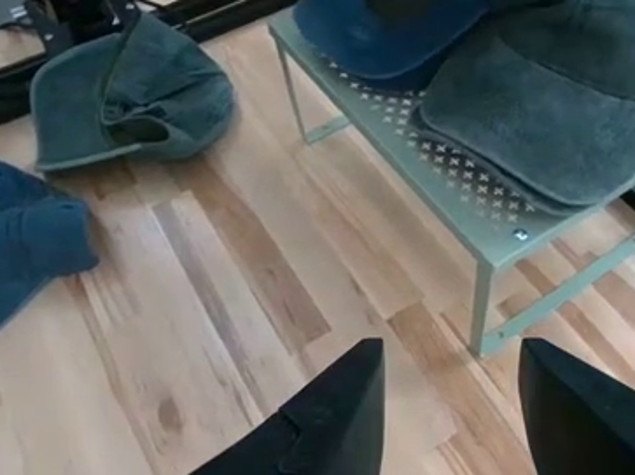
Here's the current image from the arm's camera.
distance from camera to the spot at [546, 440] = 8.4 centimetres
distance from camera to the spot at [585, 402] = 7.1 centimetres
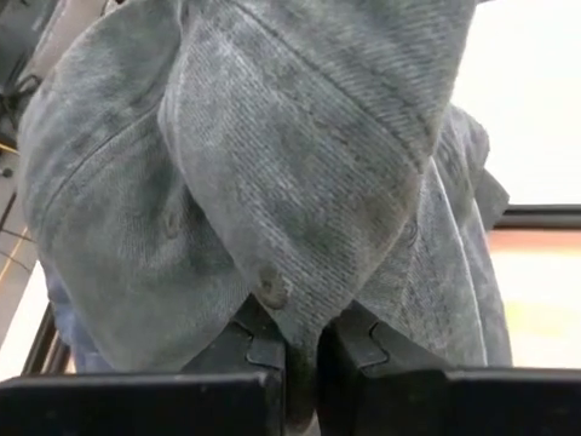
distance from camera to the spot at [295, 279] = 7.5 centimetres
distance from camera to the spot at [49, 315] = 60.7 centimetres
